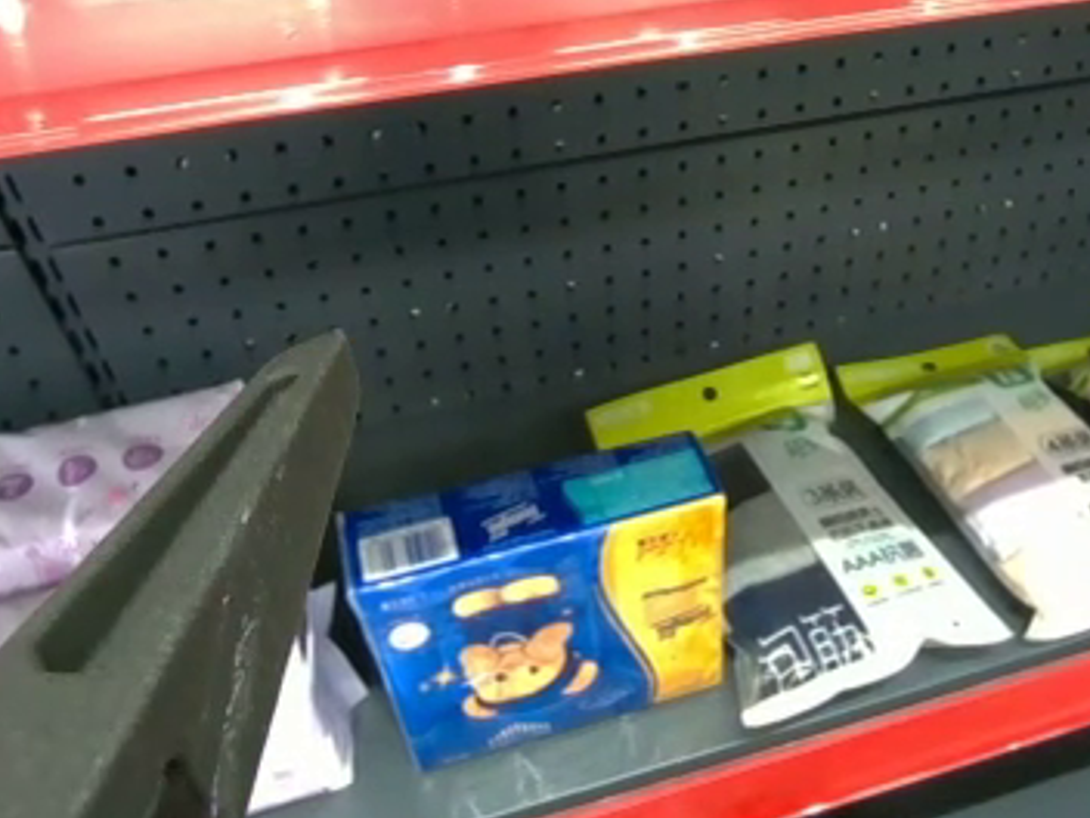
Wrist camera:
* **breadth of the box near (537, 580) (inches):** 6.2
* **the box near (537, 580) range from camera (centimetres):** 43.2
